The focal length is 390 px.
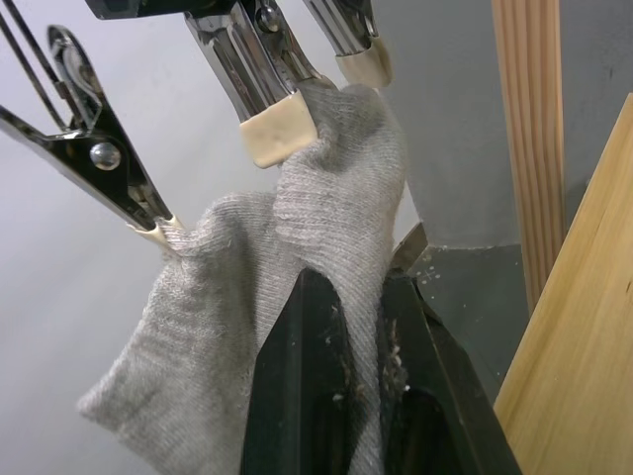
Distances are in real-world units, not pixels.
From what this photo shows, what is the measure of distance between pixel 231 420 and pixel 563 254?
0.247 metres

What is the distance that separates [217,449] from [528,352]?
19.0 cm

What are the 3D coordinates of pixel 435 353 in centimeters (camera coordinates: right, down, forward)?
(1.9, 1.9, 6.1)

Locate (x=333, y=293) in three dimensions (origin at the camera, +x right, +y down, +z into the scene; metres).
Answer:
(0.004, 0.011, 0.074)

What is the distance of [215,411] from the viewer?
9.0 centimetres

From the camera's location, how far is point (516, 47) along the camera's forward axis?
29.7 centimetres

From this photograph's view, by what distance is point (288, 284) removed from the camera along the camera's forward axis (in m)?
0.093

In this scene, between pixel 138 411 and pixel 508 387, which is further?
pixel 508 387

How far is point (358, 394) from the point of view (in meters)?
0.066

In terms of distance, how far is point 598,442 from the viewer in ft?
0.556

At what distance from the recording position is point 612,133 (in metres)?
0.323

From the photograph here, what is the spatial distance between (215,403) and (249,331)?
0.061 feet

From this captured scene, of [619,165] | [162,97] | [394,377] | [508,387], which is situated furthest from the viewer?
[162,97]

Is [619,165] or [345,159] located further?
[619,165]

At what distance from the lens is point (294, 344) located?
0.210ft

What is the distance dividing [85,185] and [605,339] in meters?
0.244

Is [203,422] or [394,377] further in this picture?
[203,422]

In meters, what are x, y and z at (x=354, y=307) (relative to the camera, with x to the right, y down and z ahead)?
(0.007, 0.013, 0.071)

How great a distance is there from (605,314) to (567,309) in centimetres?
1.8

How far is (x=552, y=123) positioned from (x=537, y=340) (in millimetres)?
196

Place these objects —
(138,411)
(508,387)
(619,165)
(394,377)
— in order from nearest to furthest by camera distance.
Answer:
1. (394,377)
2. (138,411)
3. (508,387)
4. (619,165)

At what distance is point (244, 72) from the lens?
0.342ft

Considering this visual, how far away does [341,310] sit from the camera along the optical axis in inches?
2.80
